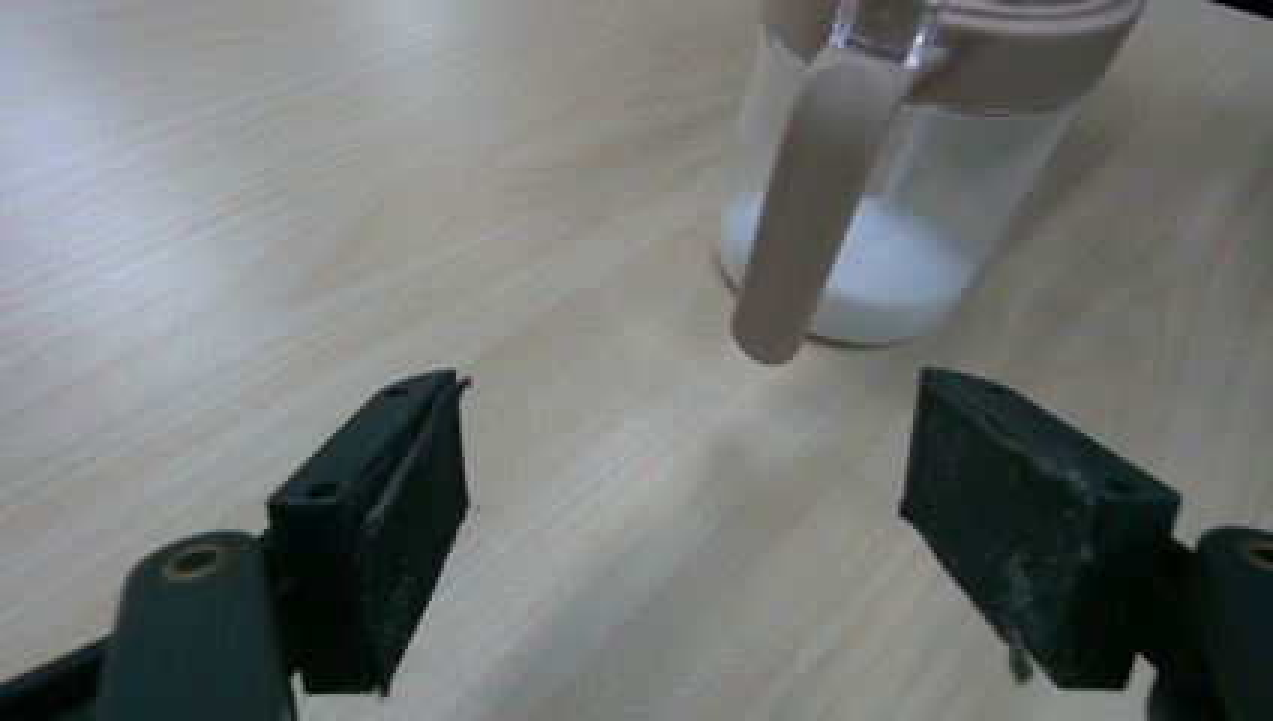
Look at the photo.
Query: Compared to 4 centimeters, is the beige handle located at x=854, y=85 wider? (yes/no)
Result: no
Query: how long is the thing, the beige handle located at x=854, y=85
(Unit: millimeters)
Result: ~67 millimeters
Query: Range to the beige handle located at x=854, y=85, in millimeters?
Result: ~114 millimeters
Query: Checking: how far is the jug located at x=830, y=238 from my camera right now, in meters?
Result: ~0.131 meters
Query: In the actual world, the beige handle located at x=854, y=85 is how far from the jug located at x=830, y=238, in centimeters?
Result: ~2.9 centimeters
